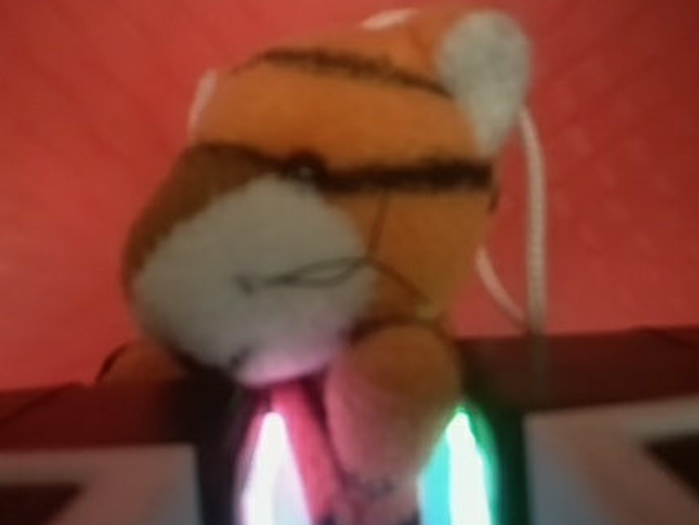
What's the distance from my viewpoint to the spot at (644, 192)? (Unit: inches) around 4.1 inches
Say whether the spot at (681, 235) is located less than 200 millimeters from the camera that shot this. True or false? true
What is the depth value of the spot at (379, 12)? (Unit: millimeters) around 90 millimeters
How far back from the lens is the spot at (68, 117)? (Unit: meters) around 0.092 meters
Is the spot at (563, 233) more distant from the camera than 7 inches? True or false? false
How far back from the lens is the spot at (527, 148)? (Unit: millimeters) around 100 millimeters
